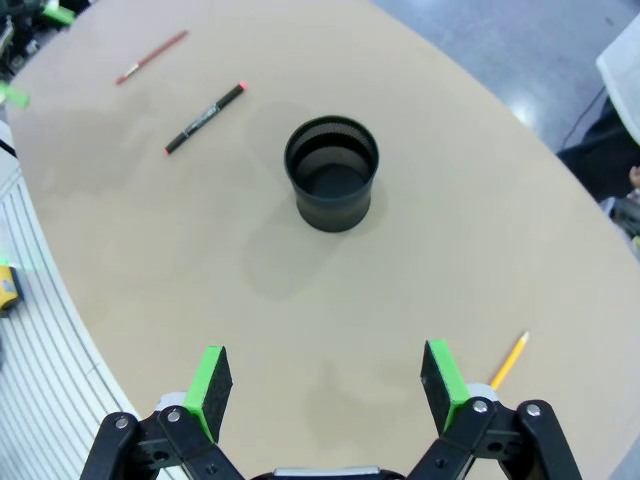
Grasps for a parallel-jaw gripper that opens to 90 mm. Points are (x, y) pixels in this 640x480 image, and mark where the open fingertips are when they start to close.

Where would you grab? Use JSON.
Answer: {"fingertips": [[301, 230], [329, 184]]}

